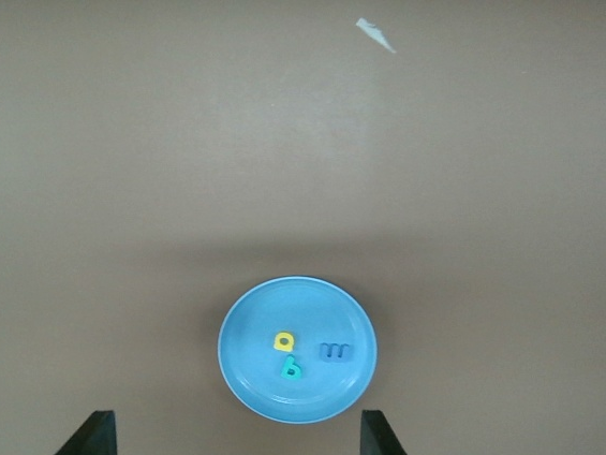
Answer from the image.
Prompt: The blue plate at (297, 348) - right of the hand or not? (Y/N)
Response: Y

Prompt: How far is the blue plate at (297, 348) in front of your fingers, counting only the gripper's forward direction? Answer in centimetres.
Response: 36.7 cm

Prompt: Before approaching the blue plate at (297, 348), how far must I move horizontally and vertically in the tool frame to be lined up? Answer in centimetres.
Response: right 5.0 cm and down 8.1 cm

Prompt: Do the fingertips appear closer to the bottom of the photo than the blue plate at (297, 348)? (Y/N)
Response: Y

